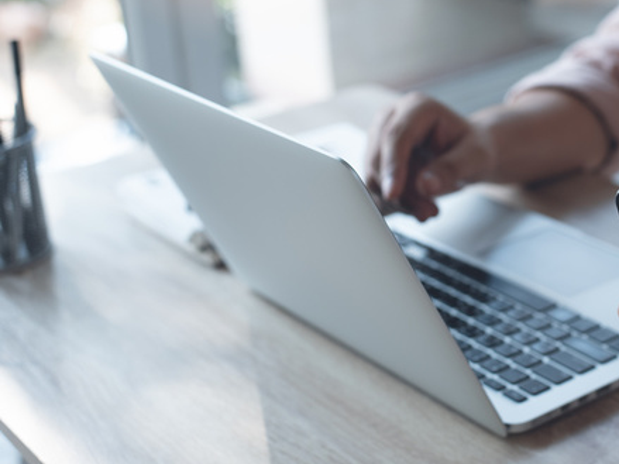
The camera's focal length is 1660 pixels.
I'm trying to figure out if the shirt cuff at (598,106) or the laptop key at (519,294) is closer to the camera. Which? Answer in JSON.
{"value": "laptop key"}

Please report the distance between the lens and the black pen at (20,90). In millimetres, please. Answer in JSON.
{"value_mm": 1195}

